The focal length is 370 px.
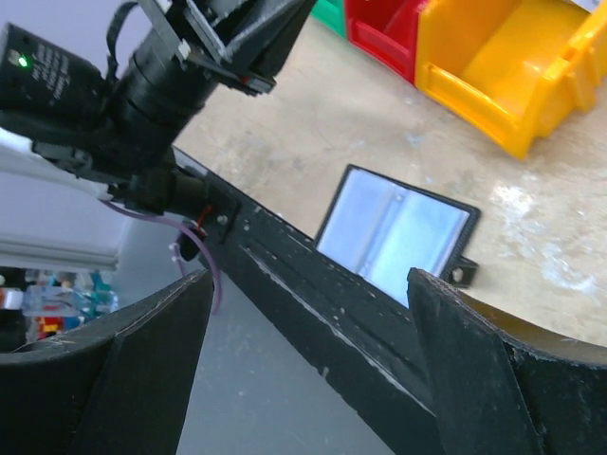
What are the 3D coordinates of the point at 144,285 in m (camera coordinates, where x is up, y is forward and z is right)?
(-0.099, 0.702, -0.315)

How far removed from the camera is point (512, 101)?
29.9cm

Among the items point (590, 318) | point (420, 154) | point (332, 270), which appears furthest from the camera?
point (332, 270)

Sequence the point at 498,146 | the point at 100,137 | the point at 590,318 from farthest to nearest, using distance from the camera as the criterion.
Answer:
the point at 498,146, the point at 100,137, the point at 590,318

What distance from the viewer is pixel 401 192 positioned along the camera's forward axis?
35.5 cm

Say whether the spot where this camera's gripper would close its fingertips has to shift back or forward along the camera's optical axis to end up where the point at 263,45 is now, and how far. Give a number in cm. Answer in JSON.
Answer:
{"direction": "forward", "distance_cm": 8.0}

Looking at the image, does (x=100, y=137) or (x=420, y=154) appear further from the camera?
(x=420, y=154)

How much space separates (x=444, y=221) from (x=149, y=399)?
0.921 ft

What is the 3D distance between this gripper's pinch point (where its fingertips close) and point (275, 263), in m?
0.317

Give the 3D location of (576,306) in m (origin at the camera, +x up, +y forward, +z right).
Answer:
(-0.050, 0.251, 0.180)

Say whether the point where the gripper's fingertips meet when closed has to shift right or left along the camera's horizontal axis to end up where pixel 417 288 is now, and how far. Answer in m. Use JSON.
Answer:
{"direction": "right", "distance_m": 0.040}

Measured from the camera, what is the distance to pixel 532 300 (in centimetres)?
26.9

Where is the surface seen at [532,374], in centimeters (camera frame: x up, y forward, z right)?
(-2.5, 6.5, 3.9)

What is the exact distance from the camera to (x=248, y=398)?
1.469 ft

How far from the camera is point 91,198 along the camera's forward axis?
2.494 ft

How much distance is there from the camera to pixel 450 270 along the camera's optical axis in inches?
11.55

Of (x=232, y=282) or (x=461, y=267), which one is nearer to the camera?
(x=461, y=267)

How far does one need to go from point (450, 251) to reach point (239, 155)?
36.5 cm

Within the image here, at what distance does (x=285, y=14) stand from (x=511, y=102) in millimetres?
197

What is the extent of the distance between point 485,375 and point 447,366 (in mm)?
24

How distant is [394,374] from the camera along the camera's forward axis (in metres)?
0.328

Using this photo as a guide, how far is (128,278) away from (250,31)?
2.211ft

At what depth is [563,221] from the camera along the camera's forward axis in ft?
0.866

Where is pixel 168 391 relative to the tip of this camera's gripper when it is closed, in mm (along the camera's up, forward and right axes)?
(-27, -45, -39)

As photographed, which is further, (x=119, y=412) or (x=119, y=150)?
(x=119, y=150)

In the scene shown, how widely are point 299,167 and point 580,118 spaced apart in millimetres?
292

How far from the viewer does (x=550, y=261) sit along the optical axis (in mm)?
265
